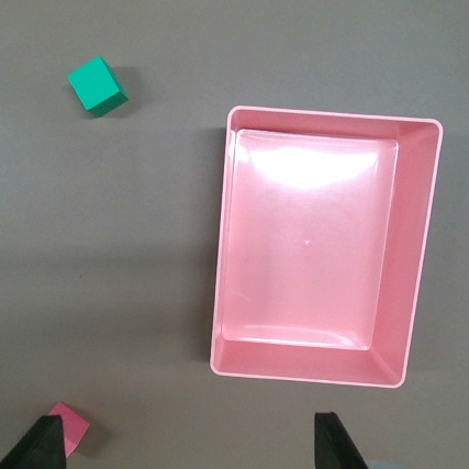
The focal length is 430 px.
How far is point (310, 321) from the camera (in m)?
0.619
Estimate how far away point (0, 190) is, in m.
0.599
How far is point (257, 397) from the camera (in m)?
0.641
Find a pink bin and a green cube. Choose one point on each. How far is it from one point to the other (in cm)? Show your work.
Pink bin: pixel (328, 191), depth ≈ 58.4 cm
Green cube: pixel (99, 90), depth ≈ 52.4 cm
Gap in the image plane ≈ 32.1 cm
Depth gap = 58.4 − 52.4 = 6.0 cm
Distance = √(gap in the image plane² + depth gap²) = √(32.1² + 6.0²) = 32.7 cm
